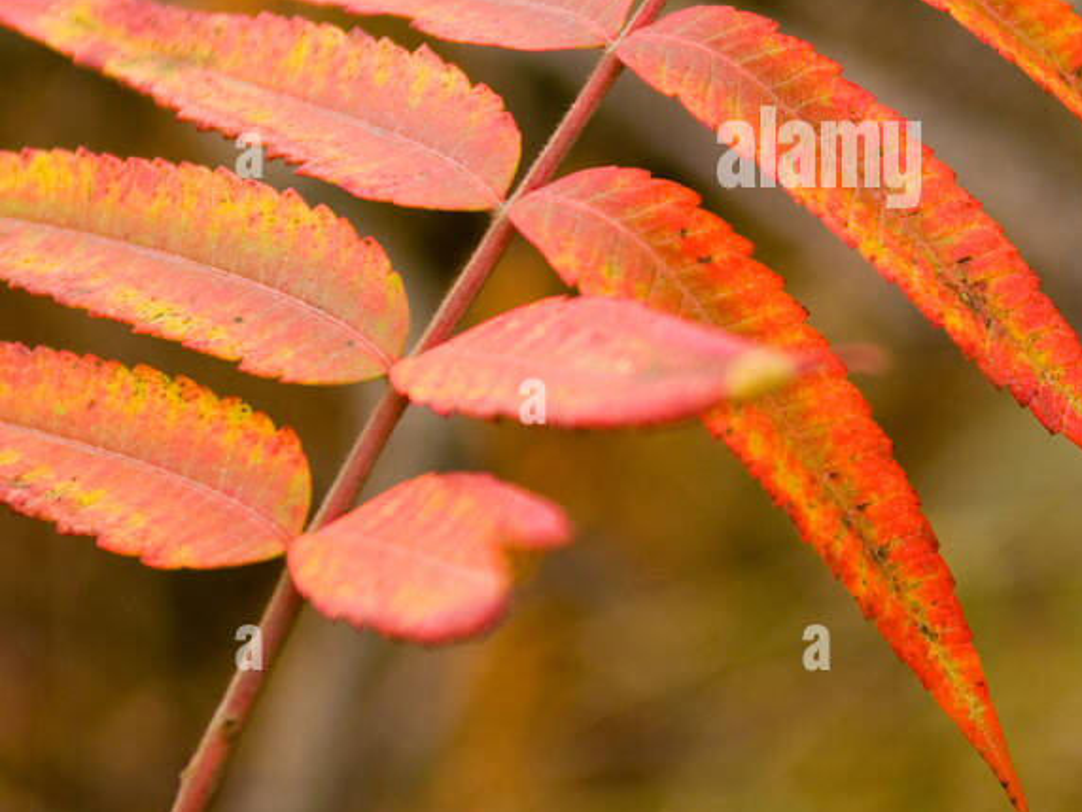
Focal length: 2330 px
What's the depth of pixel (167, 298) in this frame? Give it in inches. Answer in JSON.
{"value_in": 11.3}
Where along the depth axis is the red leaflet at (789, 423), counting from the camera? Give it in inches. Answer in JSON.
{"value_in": 10.7}
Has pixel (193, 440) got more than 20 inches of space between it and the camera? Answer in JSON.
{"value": false}
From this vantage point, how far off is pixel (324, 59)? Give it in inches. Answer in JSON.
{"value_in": 12.0}
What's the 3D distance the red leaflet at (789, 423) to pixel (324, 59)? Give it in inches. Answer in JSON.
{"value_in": 3.3}
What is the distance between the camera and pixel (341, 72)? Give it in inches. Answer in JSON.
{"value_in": 12.1}
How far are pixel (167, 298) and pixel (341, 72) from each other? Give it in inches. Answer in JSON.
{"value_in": 1.5}
